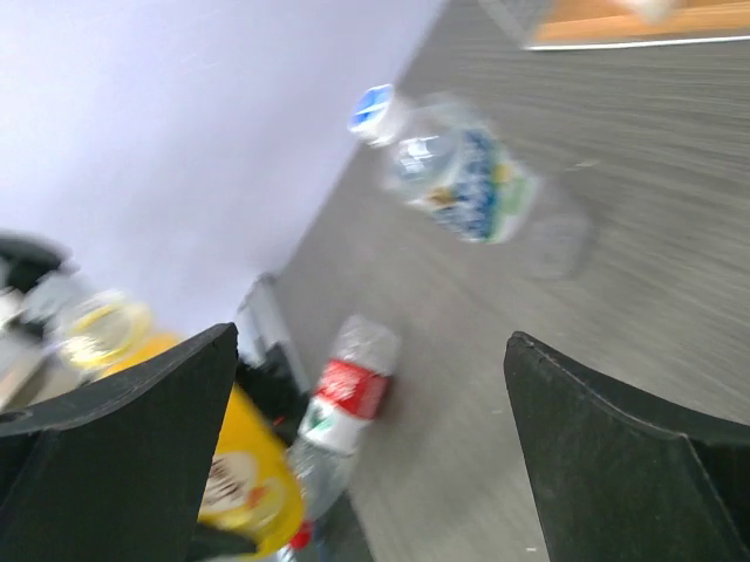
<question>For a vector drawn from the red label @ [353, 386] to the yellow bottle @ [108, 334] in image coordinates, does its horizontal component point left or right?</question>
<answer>Left.</answer>
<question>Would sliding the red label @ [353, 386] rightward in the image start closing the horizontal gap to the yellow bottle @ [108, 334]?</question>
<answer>No.</answer>
